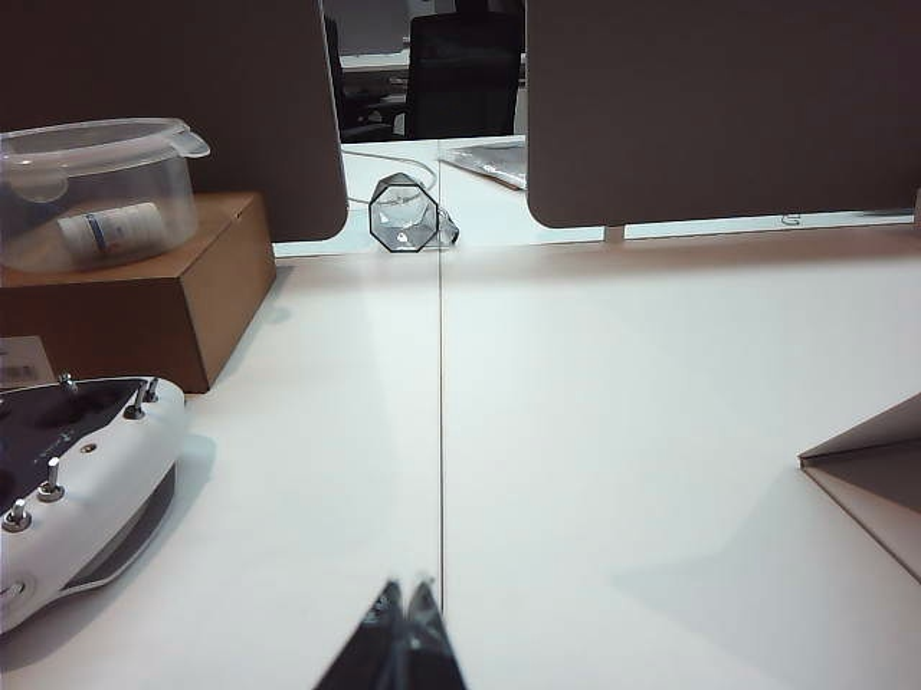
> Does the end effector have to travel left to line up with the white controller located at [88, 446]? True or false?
true
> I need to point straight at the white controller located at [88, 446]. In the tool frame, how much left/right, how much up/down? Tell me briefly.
Go 18 cm left and 12 cm down.
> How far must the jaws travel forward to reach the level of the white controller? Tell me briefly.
Estimated 19 cm.
